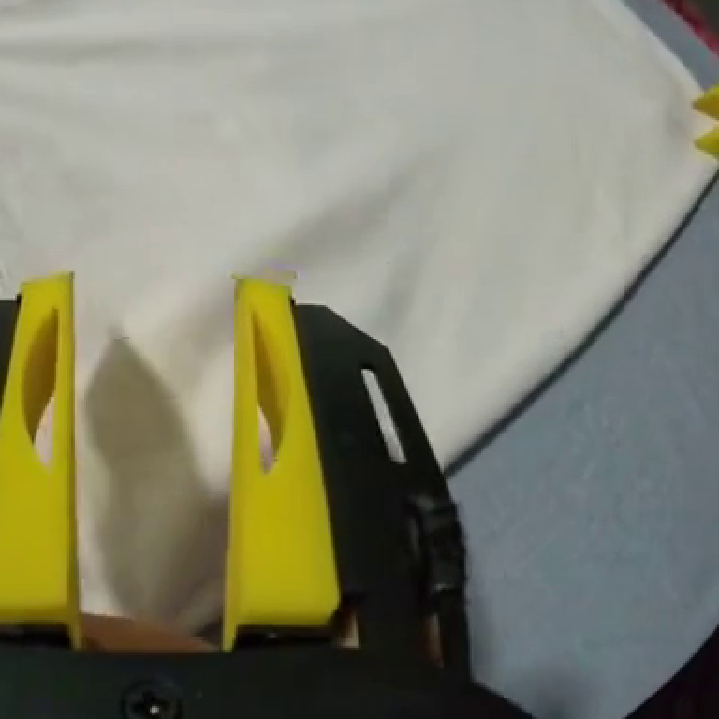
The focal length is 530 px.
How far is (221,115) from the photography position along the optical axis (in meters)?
0.216

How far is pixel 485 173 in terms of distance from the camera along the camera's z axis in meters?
0.265

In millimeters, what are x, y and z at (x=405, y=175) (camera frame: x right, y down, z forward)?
(24, -83, 242)

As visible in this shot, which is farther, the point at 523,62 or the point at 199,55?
the point at 523,62

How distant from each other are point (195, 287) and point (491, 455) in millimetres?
136

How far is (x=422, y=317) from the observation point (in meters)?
0.219

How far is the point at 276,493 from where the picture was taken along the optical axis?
7.9 centimetres

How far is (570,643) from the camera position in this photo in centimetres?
21.5

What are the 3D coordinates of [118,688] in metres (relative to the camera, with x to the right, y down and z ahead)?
(-0.022, 0.036, 0.047)

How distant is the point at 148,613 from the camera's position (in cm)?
14.6

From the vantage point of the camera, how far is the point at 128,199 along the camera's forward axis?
185mm

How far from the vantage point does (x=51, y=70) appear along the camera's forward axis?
0.620 ft

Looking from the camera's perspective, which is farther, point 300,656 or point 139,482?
point 139,482

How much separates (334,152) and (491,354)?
11.1cm

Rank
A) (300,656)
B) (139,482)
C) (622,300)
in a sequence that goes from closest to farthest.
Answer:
(300,656) → (139,482) → (622,300)

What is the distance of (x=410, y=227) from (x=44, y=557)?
20.3cm

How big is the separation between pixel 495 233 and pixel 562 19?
257mm

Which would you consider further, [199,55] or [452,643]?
[199,55]

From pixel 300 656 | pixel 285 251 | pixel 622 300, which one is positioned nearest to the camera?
pixel 300 656

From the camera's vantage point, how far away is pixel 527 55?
327 mm

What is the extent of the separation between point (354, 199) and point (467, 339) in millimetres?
75

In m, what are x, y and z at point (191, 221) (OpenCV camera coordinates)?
(-0.062, -0.053, 0.191)

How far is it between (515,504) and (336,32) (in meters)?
0.252
